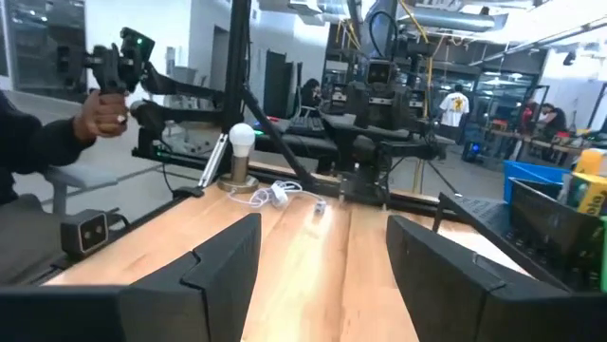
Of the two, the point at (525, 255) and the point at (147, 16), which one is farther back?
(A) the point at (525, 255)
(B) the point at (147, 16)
(B) the point at (147, 16)

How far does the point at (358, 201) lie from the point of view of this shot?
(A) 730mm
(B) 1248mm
(A) 730mm

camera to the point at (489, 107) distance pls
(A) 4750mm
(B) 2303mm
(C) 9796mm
(A) 4750mm

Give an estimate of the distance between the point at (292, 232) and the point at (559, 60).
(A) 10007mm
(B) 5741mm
(B) 5741mm

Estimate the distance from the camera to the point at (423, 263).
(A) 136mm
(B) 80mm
(B) 80mm

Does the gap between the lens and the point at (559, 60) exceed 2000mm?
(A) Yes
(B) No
(A) Yes

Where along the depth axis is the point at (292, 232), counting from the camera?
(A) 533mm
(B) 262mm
(A) 533mm

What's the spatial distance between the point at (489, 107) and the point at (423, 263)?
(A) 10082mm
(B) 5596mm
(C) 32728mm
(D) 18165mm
(B) 5596mm

